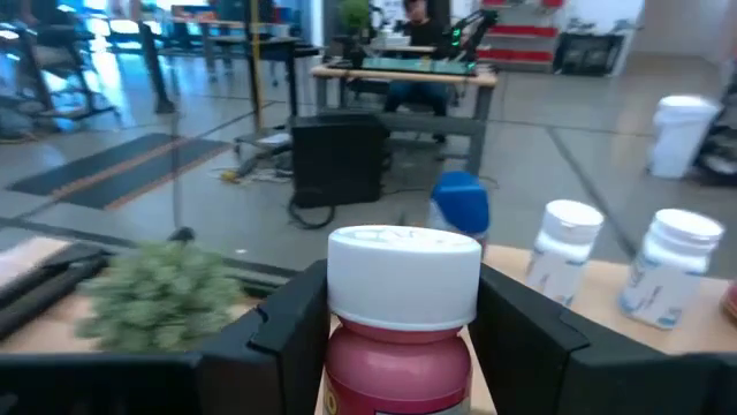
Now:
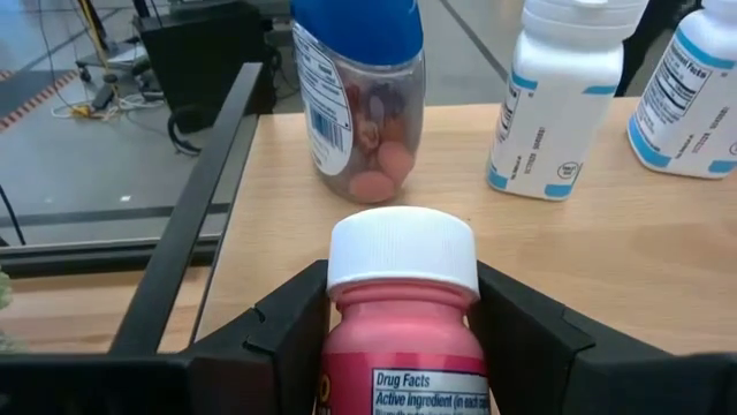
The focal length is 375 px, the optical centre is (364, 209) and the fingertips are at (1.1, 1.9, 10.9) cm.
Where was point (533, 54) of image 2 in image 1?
[544, 239]
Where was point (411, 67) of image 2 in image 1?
[482, 234]
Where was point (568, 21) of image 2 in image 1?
[559, 230]
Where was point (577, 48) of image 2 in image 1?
[564, 241]
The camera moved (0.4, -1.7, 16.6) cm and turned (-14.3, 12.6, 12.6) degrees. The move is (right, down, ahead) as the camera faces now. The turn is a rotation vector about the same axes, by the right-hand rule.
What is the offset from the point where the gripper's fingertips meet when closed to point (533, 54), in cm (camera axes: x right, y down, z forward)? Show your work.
In image 1: (544, 239)
Lens distortion: small
With the camera's turn undone = (544, 239) rotated by (14.3, -12.6, -12.6) degrees = (446, 117)
Parallax in x = 446 - 533 = -87 px
Pixels from centre = 446 - 364 = 82 px
Depth = (focal length · move right - pixels from centre · move ahead) / parallax = (375 · 0.4 - 82 · 16.6) / (-87) = (150 - 1361.2) / (-87) = -1211.2 / (-87) = 13.9 cm
Right of the camera = (x - centre x) · depth / focal length = (533 - 364) · 13.9 / 375 = 6.3 cm
Down from the camera = (y - centre y) · depth / focal length = (54 - 209) · 13.9 / 375 = -5.7 cm
Offset = (right, down, depth) - fingertips = (6.3, -5.7, 13.9) - (1.1, 1.9, 10.9) = (5.2, -7.6, 3.0) cm
Would closing now pinch that exact spot? no
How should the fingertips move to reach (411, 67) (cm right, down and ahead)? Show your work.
In image 1: (482, 234)
Lens distortion: small
With the camera's turn undone = (482, 234) rotated by (14.3, -12.6, -12.6) degrees = (390, 124)
Parallax in y = 124 - 67 = 57 px
Pixels from centre = 124 - 209 = -85 px
Depth = (focal length · move down - pixels from centre · move ahead) / parallax = (375 · (-1.7) - (-85) · 16.6) / 57 = (-637.5 - (-1411)) / 57 = 773.5 / 57 = 13.6 cm
Right of the camera = (x - centre x) · depth / focal length = (411 - 364) · 13.6 / 375 = 1.7 cm
Down from the camera = (y - centre y) · depth / focal length = (67 - 209) · 13.6 / 375 = -5.1 cm
Offset = (right, down, depth) - fingertips = (1.7, -5.1, 13.6) - (1.1, 1.9, 10.9) = (0.6, -7.0, 2.7) cm
Would closing now pinch that exact spot? no
